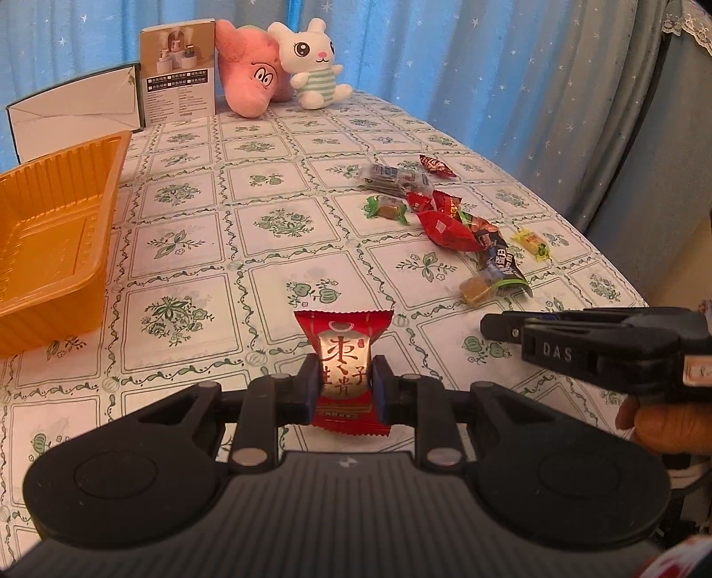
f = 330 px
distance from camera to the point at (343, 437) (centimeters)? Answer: Roughly 16.7 cm.
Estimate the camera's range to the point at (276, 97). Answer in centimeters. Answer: Somewhere near 56.8 cm.
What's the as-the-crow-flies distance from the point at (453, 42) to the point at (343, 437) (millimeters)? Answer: Just about 971 mm.
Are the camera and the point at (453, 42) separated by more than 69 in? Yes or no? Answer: No
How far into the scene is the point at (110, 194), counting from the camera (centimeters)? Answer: It's roughly 19.6 cm from the lens.
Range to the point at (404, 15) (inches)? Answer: About 25.7 in.
